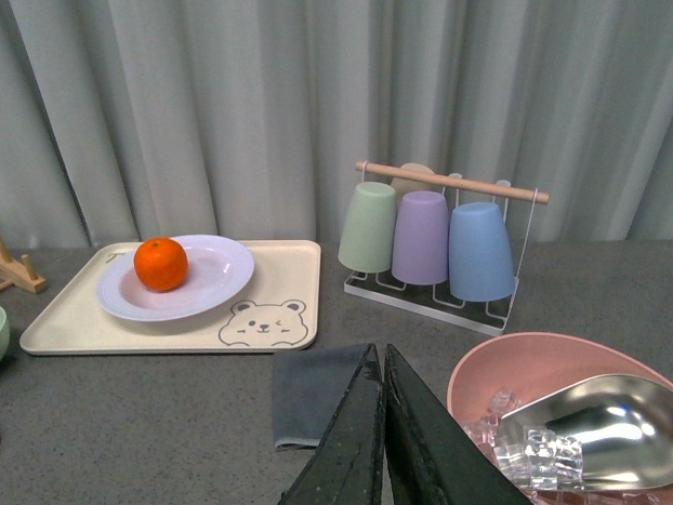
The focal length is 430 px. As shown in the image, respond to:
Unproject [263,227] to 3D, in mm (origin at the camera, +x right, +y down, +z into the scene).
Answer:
(-129, -44, 761)

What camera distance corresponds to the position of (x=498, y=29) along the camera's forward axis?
24.94 inches

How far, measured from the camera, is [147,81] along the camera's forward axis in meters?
0.621

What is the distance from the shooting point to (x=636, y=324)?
0.579 m

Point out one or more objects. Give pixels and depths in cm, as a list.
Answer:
- metal scoop [593,427]: 34.3 cm
- orange [161,265]: 61.6 cm
- grey cloth [306,395]: 46.3 cm
- plate [220,269]: 70.2 cm
- pink bowl [528,372]: 41.6 cm

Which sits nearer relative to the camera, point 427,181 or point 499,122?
point 427,181

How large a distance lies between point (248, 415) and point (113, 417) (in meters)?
0.143

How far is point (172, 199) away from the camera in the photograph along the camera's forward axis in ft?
2.378

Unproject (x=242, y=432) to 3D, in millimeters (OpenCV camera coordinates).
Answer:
(-95, 183, 434)

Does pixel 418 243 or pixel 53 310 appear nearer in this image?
pixel 418 243

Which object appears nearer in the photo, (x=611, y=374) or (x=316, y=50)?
(x=611, y=374)

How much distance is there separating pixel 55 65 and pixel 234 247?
0.362 meters

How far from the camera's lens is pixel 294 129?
0.683m

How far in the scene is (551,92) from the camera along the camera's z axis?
2.280 ft

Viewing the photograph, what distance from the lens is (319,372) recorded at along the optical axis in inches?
19.27

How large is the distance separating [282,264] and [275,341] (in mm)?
192

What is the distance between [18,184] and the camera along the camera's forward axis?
711 millimetres

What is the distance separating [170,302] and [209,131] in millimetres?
278
